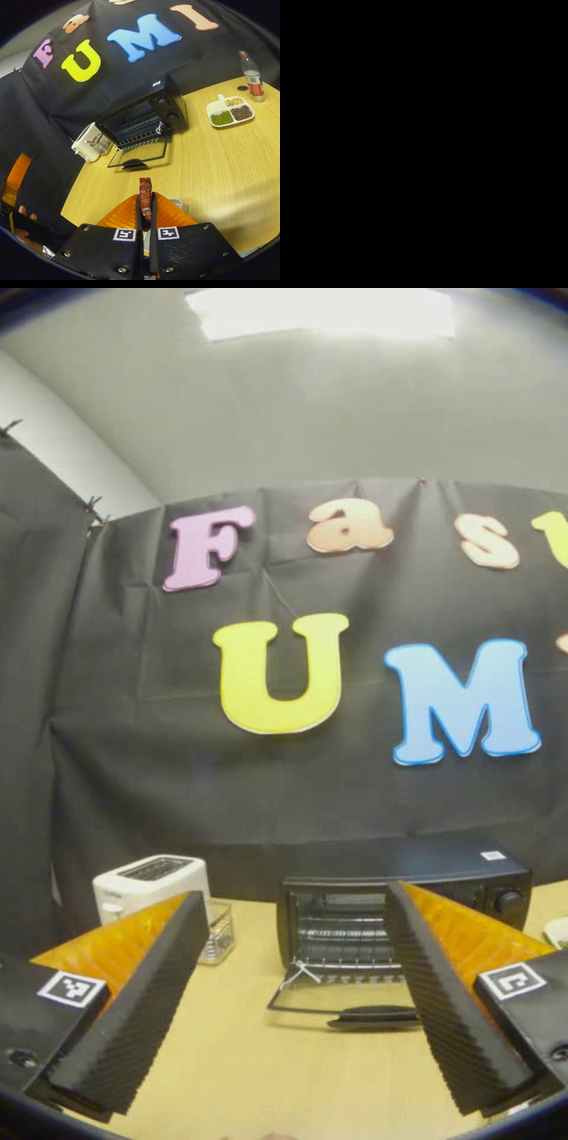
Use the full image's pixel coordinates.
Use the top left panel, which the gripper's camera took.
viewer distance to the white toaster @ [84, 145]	599 mm
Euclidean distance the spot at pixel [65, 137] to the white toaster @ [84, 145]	651 mm
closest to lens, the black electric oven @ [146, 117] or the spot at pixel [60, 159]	The black electric oven @ [146, 117]
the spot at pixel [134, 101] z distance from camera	356 mm
